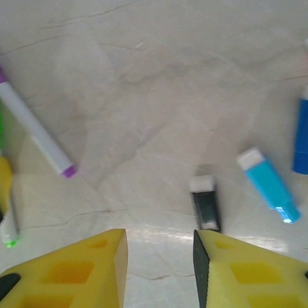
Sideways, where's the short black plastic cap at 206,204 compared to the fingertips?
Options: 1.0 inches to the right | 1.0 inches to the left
1.0 inches to the right
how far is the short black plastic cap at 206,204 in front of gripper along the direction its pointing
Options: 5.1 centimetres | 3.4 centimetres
5.1 centimetres
